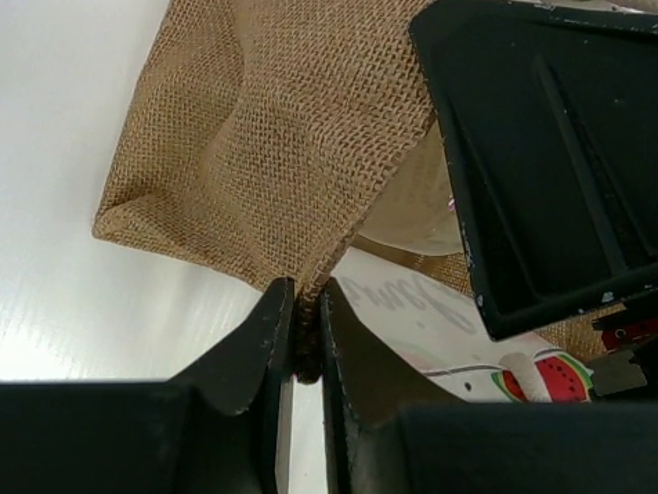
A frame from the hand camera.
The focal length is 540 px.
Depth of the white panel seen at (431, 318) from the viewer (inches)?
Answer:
Roughly 10.0 inches.
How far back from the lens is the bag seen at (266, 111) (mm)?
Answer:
Roughly 157 millimeters.
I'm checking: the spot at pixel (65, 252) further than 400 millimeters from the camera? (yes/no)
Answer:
No.
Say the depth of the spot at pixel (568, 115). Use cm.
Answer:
Roughly 10.3 centimeters.
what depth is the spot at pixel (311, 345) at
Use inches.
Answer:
Roughly 5.3 inches.
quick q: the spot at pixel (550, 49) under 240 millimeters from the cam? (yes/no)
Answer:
Yes.
